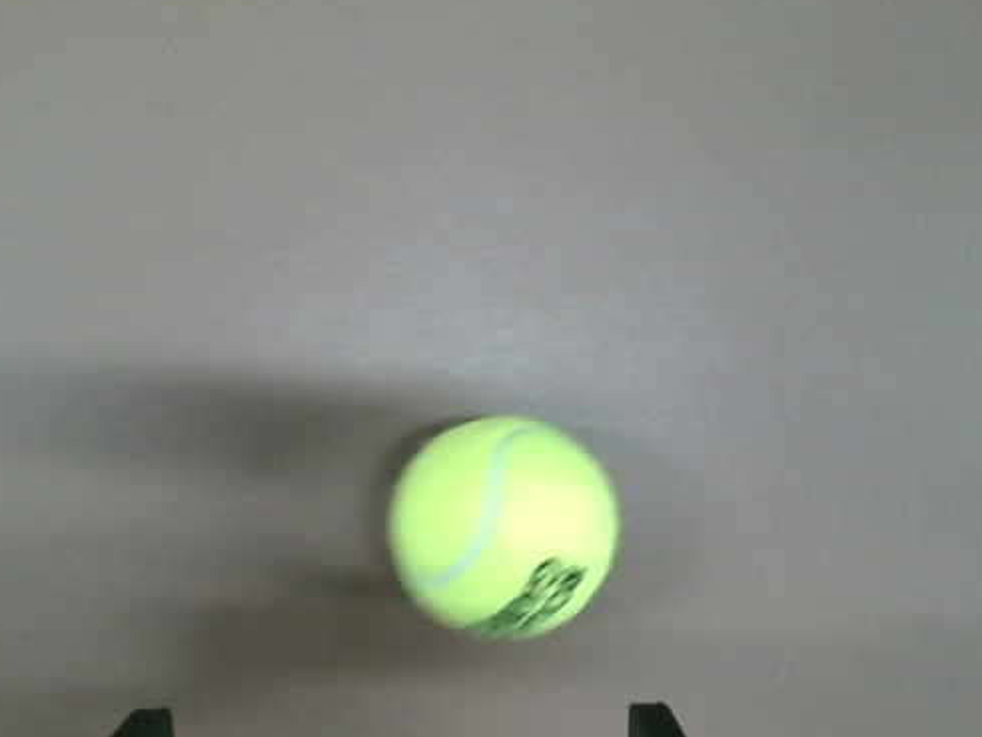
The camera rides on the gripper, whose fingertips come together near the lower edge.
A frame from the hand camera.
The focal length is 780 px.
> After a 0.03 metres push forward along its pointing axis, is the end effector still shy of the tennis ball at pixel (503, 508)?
Yes
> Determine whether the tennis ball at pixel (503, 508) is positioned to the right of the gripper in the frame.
Yes
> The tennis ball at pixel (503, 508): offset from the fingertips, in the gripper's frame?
0.025 metres to the right / 0.034 metres up / 0.057 metres forward
